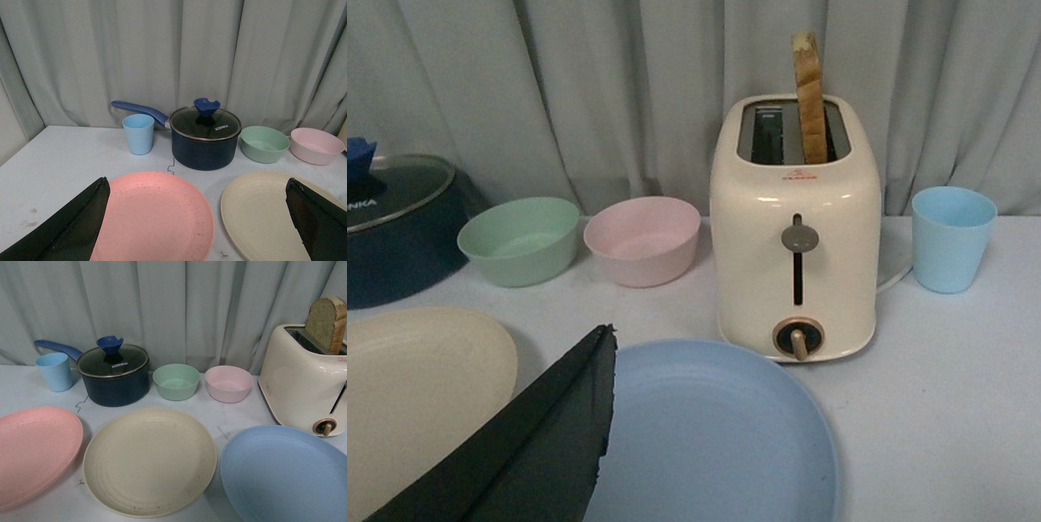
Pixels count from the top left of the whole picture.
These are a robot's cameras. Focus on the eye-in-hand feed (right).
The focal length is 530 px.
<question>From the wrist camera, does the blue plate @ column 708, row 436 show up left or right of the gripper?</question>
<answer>Left</answer>
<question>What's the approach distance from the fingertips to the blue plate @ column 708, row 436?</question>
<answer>16.8 centimeters</answer>
